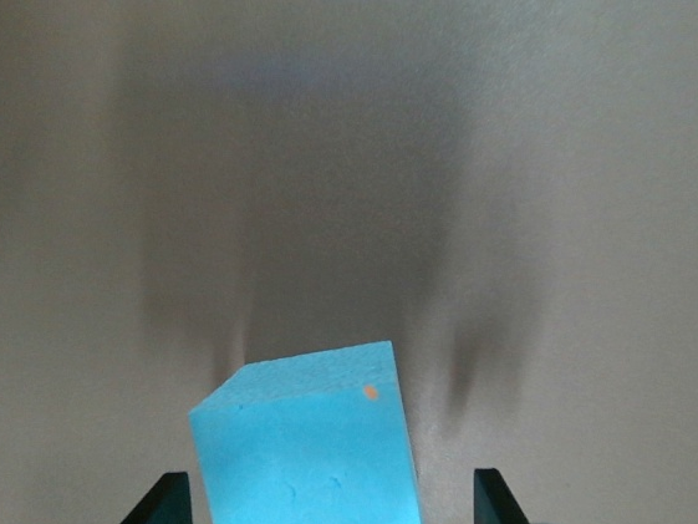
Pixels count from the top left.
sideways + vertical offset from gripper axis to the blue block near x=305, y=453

Left: 0.5 cm, up: 2.3 cm.

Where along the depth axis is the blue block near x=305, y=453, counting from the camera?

Roughly 12.9 cm.

